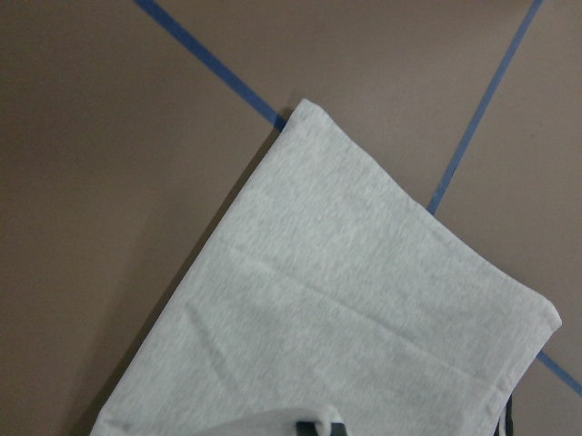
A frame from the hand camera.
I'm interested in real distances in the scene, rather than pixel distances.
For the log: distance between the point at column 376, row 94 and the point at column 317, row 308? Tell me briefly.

About 18.8 cm.

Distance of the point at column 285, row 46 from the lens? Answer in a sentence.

It's roughly 32.8 cm from the lens.

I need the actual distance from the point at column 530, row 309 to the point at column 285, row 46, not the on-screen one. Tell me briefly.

Close to 34.1 cm.

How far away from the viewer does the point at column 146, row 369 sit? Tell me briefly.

Close to 27.0 cm.

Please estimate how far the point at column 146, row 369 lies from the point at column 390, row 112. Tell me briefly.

Around 27.9 cm, point to point.

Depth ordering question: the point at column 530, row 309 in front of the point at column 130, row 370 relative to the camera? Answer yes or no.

No

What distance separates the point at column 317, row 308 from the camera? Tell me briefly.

Maybe 32.0 cm.

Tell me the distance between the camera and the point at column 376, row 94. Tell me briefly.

About 36.4 cm from the camera.

